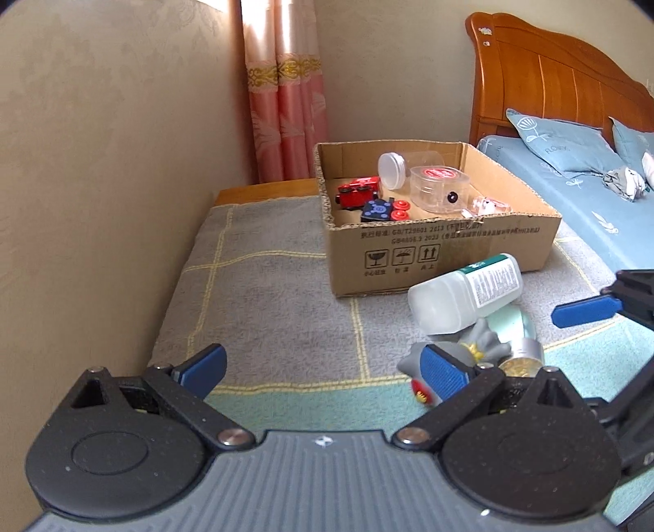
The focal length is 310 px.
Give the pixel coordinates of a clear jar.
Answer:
(395, 167)

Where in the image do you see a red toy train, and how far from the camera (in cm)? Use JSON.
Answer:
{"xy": [358, 192], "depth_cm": 34.9}

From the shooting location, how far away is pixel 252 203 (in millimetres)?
436

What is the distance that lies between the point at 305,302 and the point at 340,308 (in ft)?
0.108

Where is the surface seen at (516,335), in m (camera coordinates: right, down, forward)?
(0.157, 0.049, 0.209)

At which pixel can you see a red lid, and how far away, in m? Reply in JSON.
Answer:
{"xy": [440, 173], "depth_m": 0.359}

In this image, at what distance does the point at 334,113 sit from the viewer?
1.247 metres

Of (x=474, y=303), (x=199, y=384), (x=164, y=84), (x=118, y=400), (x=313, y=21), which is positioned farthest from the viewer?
(x=313, y=21)

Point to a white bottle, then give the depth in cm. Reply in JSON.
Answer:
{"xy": [462, 295], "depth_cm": 19.8}

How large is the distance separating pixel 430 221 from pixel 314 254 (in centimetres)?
13.7

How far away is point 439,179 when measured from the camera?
0.342 meters

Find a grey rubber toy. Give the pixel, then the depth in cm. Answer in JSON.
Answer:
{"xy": [480, 342], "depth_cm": 18.7}

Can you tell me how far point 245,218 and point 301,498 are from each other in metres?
0.387

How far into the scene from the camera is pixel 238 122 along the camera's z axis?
2.051 feet

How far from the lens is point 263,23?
0.484m

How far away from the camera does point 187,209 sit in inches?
14.83

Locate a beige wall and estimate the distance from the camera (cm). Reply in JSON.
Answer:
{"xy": [102, 163], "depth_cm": 19.6}

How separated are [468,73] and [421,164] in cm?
118.4

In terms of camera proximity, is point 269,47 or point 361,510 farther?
point 269,47

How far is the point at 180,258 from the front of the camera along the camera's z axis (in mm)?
348

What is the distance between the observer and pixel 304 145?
727mm

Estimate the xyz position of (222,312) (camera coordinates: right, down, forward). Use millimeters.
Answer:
(-94, 35, 273)

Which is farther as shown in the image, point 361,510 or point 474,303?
point 474,303
